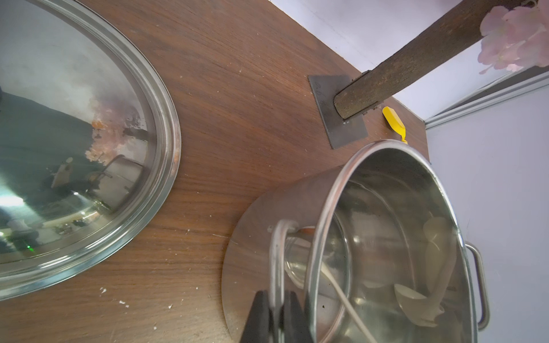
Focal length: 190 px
From the fingertips, the distance to the metal base plate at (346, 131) comes to 401 millimeters.
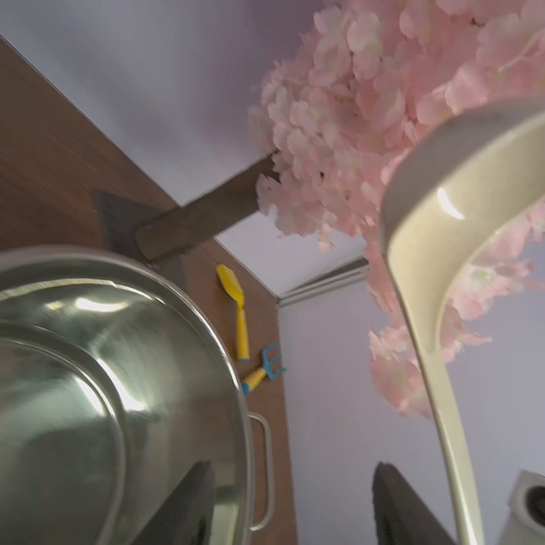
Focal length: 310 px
From the fingertips, the distance to the pot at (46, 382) comes to 297 millimeters.
